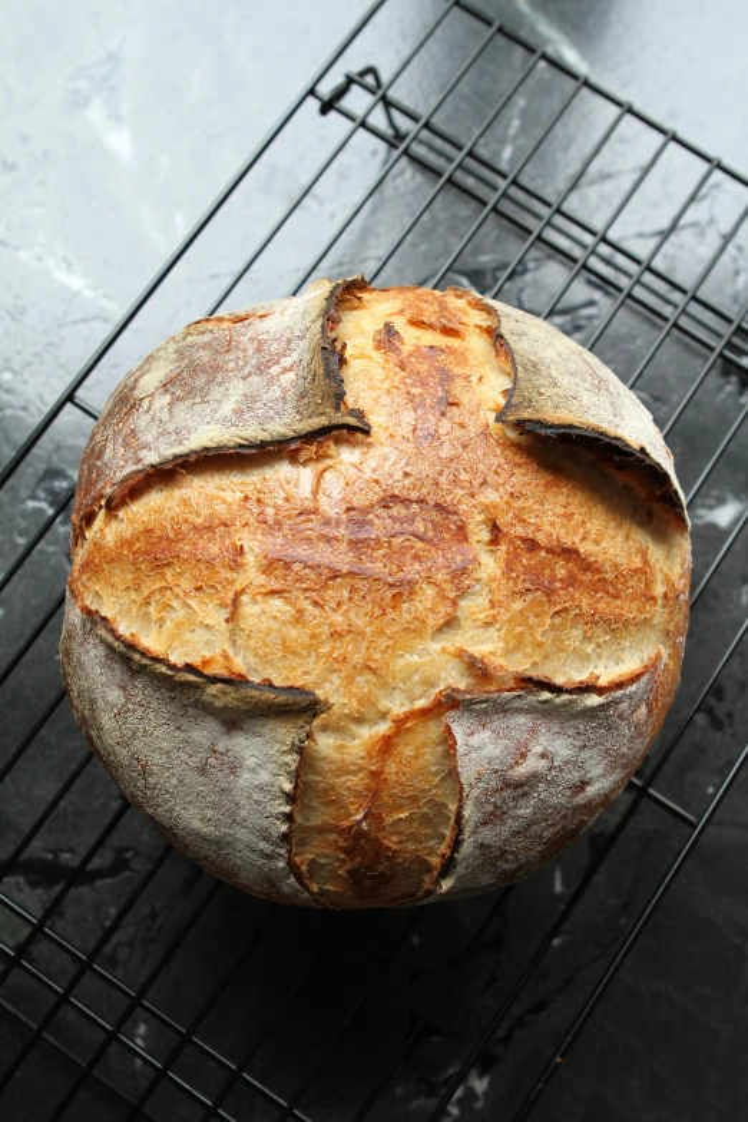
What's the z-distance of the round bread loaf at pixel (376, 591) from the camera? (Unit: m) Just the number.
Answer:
0.521
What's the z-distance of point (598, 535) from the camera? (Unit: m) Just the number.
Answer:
0.547
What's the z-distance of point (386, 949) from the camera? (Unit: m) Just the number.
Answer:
0.705
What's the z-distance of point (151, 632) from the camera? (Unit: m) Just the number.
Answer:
0.541
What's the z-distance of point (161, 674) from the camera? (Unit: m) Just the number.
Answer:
0.526
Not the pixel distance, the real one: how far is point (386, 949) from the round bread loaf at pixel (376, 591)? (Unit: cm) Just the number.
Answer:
24.6
